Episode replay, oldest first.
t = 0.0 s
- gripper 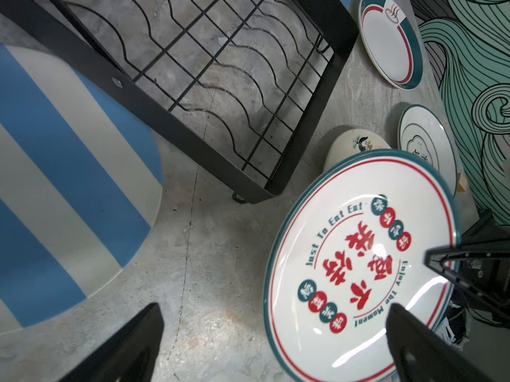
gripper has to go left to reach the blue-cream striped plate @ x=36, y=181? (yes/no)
Yes
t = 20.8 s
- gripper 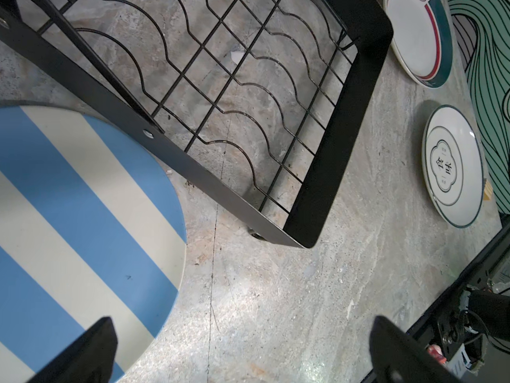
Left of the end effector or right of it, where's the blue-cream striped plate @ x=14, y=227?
Left
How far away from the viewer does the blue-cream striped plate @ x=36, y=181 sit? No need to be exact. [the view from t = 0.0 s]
183mm
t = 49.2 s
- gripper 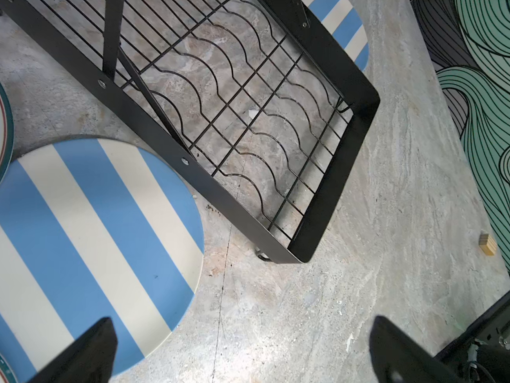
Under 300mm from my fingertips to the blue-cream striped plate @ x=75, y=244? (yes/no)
Yes
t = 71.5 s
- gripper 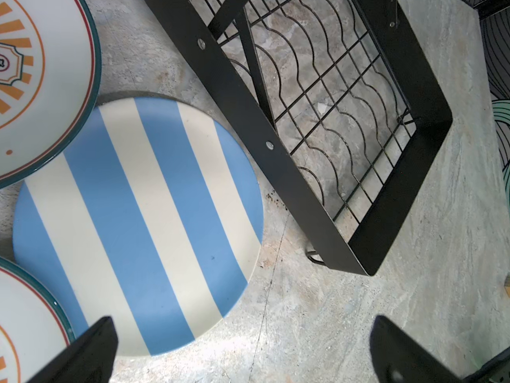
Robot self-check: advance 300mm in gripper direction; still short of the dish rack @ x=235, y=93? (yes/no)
No
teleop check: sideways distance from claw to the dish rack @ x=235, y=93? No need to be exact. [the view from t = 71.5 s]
4mm left
